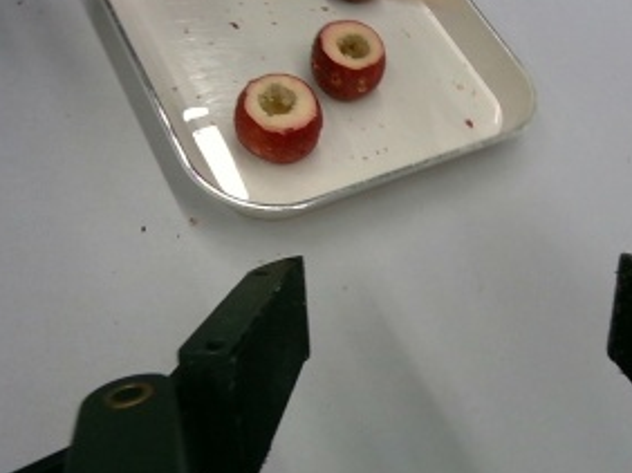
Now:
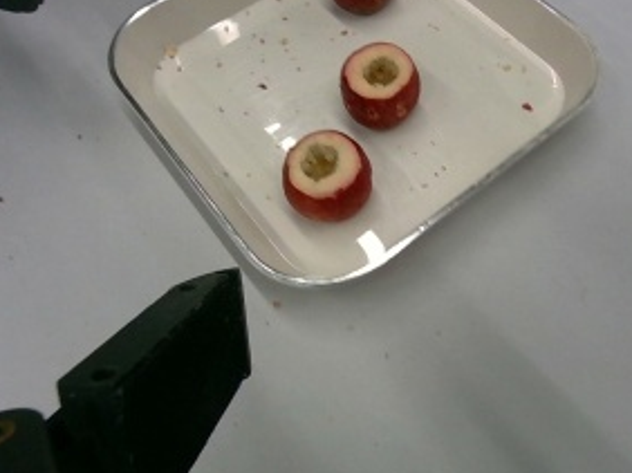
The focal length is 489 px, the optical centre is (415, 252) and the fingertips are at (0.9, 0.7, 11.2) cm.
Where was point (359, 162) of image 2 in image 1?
[314, 112]
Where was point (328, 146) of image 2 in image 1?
[288, 90]
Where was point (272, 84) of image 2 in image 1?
[244, 26]
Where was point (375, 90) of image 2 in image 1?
[344, 59]
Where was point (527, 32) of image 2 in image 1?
[483, 64]
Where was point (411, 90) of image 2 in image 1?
[376, 71]
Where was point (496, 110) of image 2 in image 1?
[443, 117]
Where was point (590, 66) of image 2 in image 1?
[528, 105]
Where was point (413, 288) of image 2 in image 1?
[330, 241]
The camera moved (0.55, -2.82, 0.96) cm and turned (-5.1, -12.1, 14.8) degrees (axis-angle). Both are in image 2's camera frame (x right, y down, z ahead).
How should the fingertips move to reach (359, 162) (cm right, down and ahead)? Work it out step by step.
Match in image 1: (314, 112)
Lens distortion: small
With the camera's turn undone = (314, 112) rotated by (5.1, 12.1, -14.8) degrees = (379, 86)
Shift in y = 86 − 162 = -76 px
Pixels from centre = 86 − 252 = -166 px
Depth = (focal length × move down − pixels from centre × move ahead) ÷ shift = (489 × (-2.82) − (-166) × 0.96) ÷ (-76) = (-1378.98 − (-159.36)) ÷ (-76) = -1219.62 ÷ (-76) = 16.0 cm
Right of the camera = (x − centre x) × depth ÷ focal length = (359 − 415) × 16.0 ÷ 489 = -1.8 cm
Down from the camera = (y − centre y) × depth ÷ focal length = (162 − 252) × 16.0 ÷ 489 = -2.9 cm
From the fingertips = (right, down, depth) − fingertips = (-1.8, -2.9, 16.0) − (0.9, 0.7, 11.2) = (-2.7, -3.6, 4.8) cm
Between the fingers? no
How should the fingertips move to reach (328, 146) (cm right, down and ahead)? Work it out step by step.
Match in image 1: (288, 90)
Lens distortion: small
With the camera's turn undone = (288, 90) rotated by (5.1, 12.1, -14.8) degrees = (349, 73)
Shift in y = 73 − 146 = -73 px
Pixels from centre = 73 − 252 = -179 px
Depth = (focal length × move down − pixels from centre × move ahead) ÷ shift = (489 × (-2.82) − (-179) × 0.96) ÷ (-73) = (-1378.98 − (-171.84)) ÷ (-73) = -1207.14 ÷ (-73) = 16.5 cm
Right of the camera = (x − centre x) × depth ÷ focal length = (328 − 415) × 16.5 ÷ 489 = -2.9 cm
Down from the camera = (y − centre y) × depth ÷ focal length = (146 − 252) × 16.5 ÷ 489 = -3.6 cm
From the fingertips = (right, down, depth) − fingertips = (-2.9, -3.6, 16.5) − (0.9, 0.7, 11.2) = (-3.8, -4.3, 5.3) cm
Between the fingers? no
